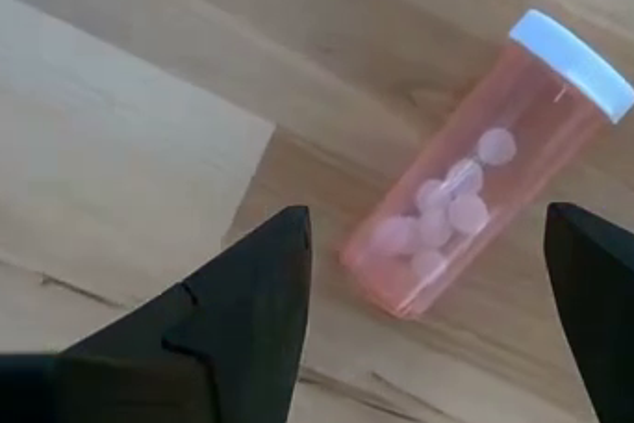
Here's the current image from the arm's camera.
Would the horizontal pixel coordinate of the centre be smaller than that of the pink-red bottle at pixel (551, 95)?

Yes

Suppose the image is cut in two down the middle and only the left piece is saved. Is the pink-red bottle at pixel (551, 95) in the saved piece?

No

